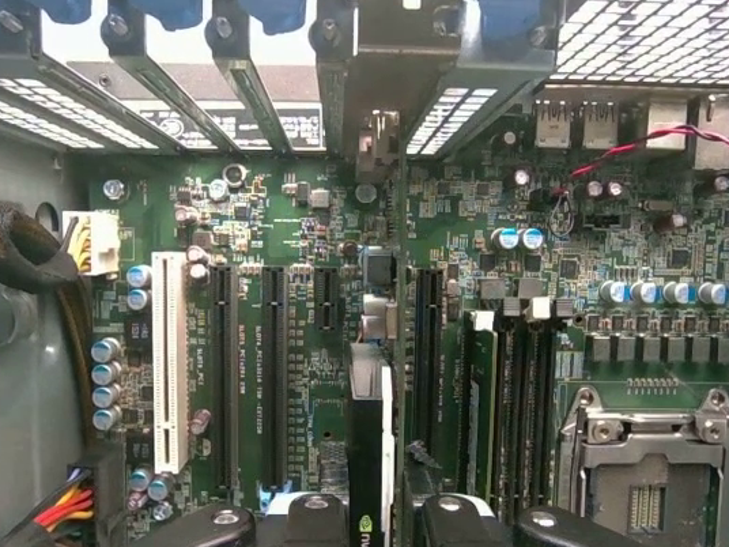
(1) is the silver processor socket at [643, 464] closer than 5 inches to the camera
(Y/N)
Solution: N.
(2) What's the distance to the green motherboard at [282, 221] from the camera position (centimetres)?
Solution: Roughly 21.5 centimetres.
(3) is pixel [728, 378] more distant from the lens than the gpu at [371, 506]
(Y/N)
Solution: Y.
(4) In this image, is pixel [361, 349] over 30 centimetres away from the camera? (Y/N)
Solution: N.
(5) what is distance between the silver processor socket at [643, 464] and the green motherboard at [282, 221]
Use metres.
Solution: Roughly 0.180 metres.
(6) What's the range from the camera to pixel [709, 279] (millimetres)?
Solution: Roughly 223 millimetres.
